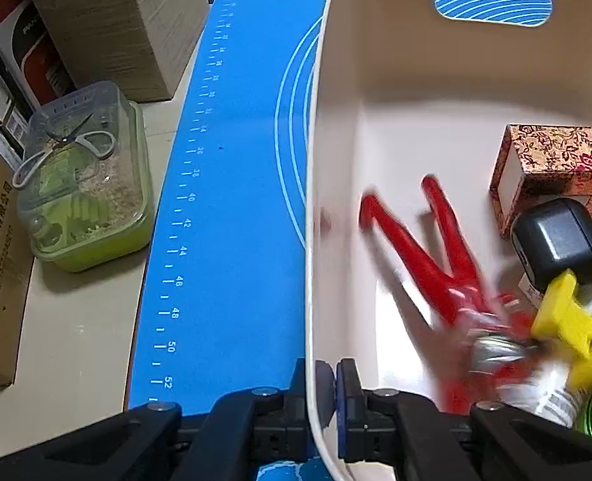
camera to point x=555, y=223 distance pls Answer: I'd say 19.3 centimetres.
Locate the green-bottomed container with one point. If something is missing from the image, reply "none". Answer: x=83, y=177
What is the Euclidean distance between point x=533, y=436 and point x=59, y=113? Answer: Somewhere around 91.0 centimetres.
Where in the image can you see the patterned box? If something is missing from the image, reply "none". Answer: x=557, y=164
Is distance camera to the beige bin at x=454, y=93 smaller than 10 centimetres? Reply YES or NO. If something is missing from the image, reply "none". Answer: NO
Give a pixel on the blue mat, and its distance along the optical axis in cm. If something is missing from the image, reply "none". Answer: x=231, y=126, 31.9 centimetres
